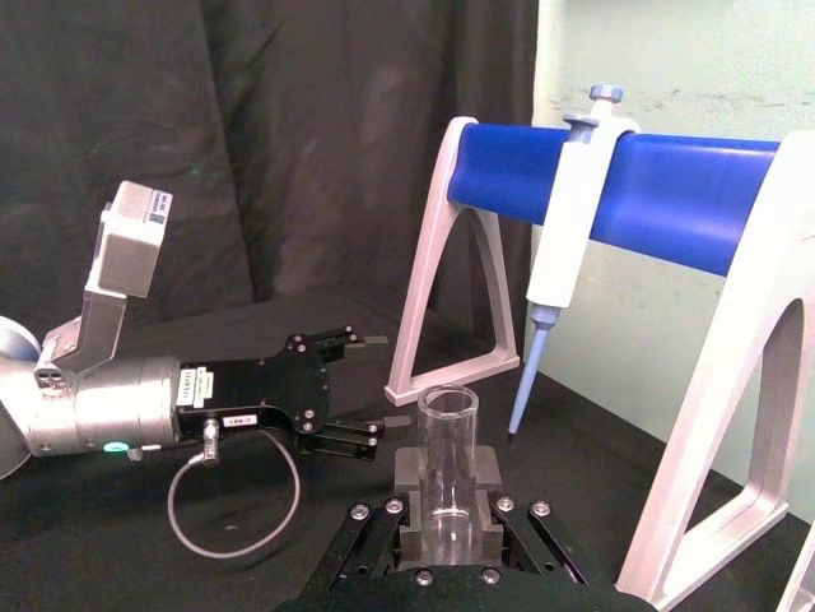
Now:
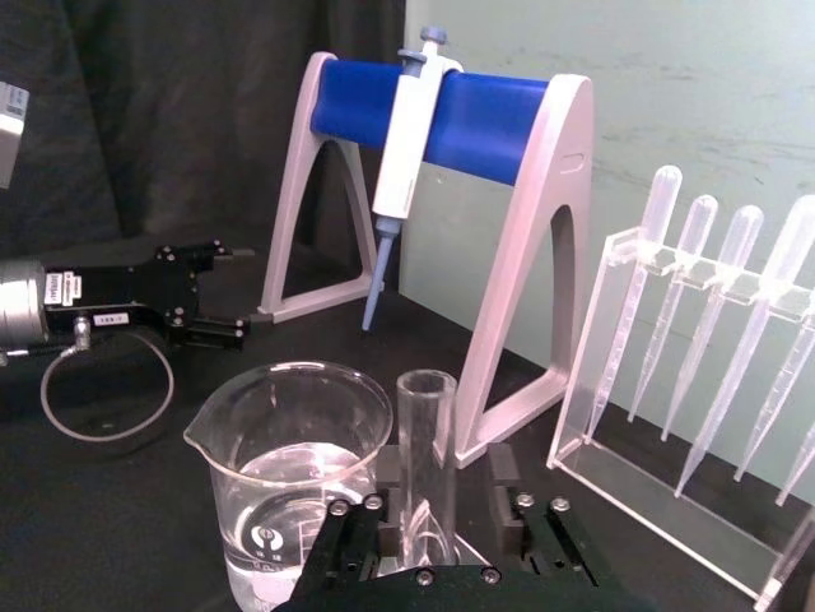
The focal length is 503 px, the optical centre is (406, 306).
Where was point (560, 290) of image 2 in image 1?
[773, 397]
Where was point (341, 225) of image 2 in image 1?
[466, 284]
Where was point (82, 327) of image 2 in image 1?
[211, 431]
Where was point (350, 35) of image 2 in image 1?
[479, 93]
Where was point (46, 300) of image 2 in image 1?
[178, 400]
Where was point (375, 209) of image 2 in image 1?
[530, 297]
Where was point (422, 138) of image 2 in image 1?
[591, 214]
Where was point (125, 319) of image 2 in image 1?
[254, 420]
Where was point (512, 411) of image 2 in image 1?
[708, 549]
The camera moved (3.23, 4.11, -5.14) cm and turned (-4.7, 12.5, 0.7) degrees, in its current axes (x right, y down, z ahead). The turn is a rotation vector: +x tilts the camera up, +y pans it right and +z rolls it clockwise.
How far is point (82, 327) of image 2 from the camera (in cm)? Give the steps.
In image 1: (211, 431)
Lens distortion: small
Corrected for the turn = (211, 431) rotated by (4.7, -12.5, -0.7) degrees = (77, 403)
Shift in y = 403 - 327 = 76 px
Pixels from centre = 403 - 306 = 97 px
Depth = (focal length · move down - pixels from centre · move ahead) / shift = (503 · 4.11 - 97 · (-5.14)) / 76 = (2067.33 - (-498.58)) / 76 = 2565.91 / 76 = 33.8 cm
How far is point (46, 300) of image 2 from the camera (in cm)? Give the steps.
In image 1: (178, 400)
Lens distortion: small
Corrected for the turn = (178, 400) rotated by (4.7, -12.5, -0.7) degrees = (34, 371)
Shift in y = 371 - 300 = 71 px
Pixels from centre = 371 - 306 = 65 px
Depth = (focal length · move down - pixels from centre · move ahead) / shift = (503 · 4.11 - 65 · (-5.14)) / 71 = (2067.33 - (-334.1)) / 71 = 2401.43 / 71 = 33.8 cm
